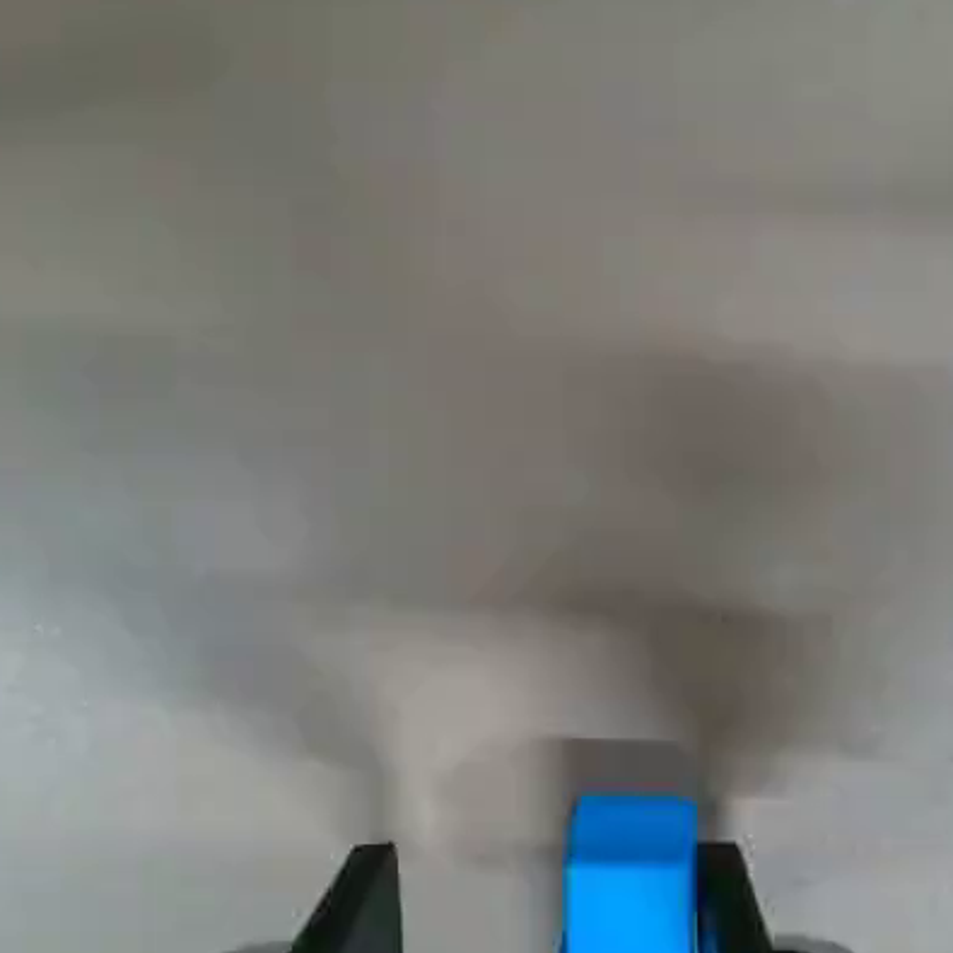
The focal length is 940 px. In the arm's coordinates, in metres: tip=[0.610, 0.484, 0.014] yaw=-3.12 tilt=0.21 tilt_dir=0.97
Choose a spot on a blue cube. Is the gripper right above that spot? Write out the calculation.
Blue cube: at (630, 896)
Where the gripper would land: (558, 858)
Offset right in the image ≈ 0.014 m
Offset up in the image ≈ 0.010 m, ignoring height (the point only appears below the landing spot because of the viewpoint)
Image right, in the arm's axes = (cos(yaw), sin(yaw)) = (cos(-3.12), sin(-3.12)) = (-1.000, -0.022)
Image up, in the arm's axes = (-sin(yaw), cos(yaw)) = (0.022, -1.000)
Move = offset right · image right + offset up · image up = 0.014 · (-1.000, -0.022) + 0.010 · (0.022, -1.000) = (-0.014, -0.010) m
New position = tip + move = (0.610, 0.484) + (-0.014, -0.010) = (0.596, 0.474) m
Distance to move = √((-0.014)² + (-0.010)²) = 0.017 m
Lined up (within 0.02 m)? 0.017 < 0.02, so yes
